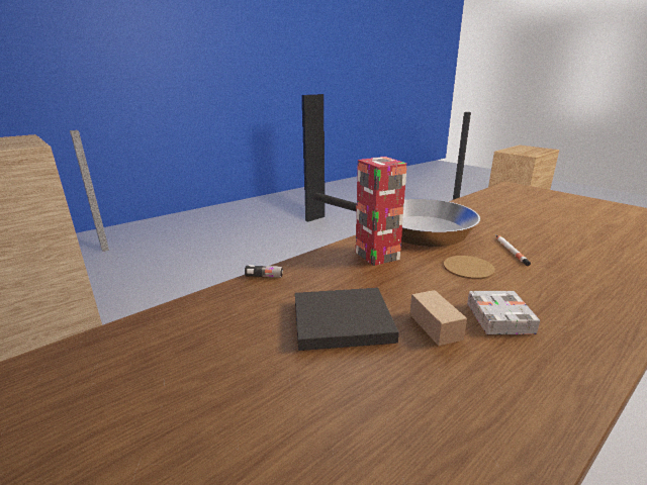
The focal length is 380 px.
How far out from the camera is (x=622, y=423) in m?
1.411

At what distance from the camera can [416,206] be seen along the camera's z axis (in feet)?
3.382

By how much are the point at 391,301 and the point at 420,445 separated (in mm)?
276

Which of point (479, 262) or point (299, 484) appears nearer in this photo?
point (299, 484)

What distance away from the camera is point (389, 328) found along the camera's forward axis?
54.8 cm

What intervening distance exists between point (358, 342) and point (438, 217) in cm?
57.4

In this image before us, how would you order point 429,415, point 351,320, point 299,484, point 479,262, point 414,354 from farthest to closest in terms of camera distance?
point 479,262 → point 351,320 → point 414,354 → point 429,415 → point 299,484

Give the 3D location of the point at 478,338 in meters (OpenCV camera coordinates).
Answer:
(0.225, 0.140, 0.556)

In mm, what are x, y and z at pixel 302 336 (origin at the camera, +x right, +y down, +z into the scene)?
(-29, 131, 533)

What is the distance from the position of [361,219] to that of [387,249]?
0.080 meters

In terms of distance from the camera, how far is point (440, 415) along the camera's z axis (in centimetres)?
43.2

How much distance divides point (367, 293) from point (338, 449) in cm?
28.0

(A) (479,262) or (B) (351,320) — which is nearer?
(B) (351,320)

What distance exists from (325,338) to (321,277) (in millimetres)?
210

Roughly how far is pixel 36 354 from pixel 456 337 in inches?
23.26

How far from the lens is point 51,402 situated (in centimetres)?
45.6

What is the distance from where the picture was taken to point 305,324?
0.559 m

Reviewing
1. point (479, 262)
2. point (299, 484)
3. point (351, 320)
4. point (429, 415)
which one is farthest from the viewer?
point (479, 262)

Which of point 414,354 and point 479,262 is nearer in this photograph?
point 414,354

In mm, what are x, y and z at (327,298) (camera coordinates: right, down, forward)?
(6, 91, 624)

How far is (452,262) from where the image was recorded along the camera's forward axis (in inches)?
30.52

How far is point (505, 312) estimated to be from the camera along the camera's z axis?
572mm

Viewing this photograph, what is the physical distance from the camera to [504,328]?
1.837ft
